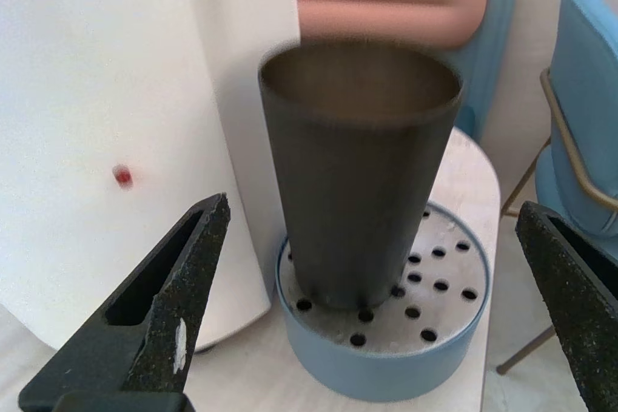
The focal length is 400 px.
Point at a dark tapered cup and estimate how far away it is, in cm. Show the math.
Pixel: (362, 96)
Endpoints: (354, 40), (392, 286)
Size in pixels = √((392 − 354)² + (286 − 40)²) = 249 px
Physical size ≈ 11.8 cm
Depth = focal length × physical size ÷ size in pixels = 400 × 11.8 ÷ 249 = 19.0 cm
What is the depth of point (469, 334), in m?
0.205
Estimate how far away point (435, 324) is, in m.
0.199
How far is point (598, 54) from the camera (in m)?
0.596
